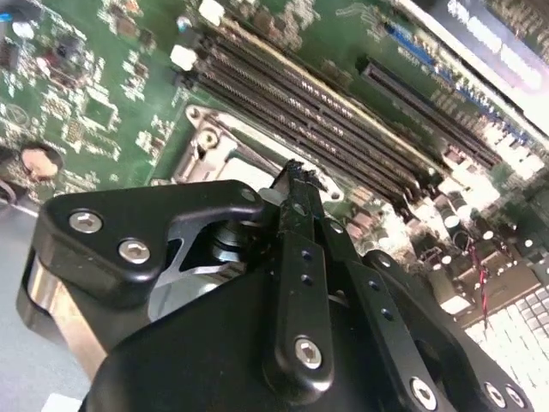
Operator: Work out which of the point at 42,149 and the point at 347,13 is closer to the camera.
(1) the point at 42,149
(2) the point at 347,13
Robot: (2) the point at 347,13
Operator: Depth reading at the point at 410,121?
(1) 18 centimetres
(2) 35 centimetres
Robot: (1) 18 centimetres
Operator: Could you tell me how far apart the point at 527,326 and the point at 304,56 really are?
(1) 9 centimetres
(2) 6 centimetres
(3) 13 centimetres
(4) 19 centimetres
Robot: (4) 19 centimetres
